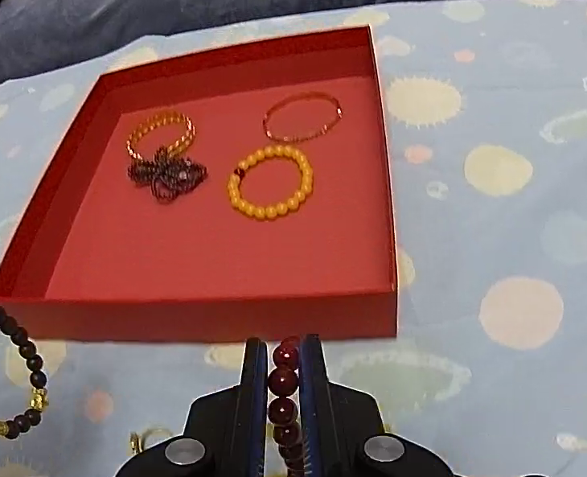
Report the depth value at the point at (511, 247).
10.7 inches
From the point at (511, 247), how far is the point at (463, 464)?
5.1 inches
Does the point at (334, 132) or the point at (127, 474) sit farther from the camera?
The point at (334, 132)
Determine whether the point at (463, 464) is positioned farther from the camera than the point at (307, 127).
No
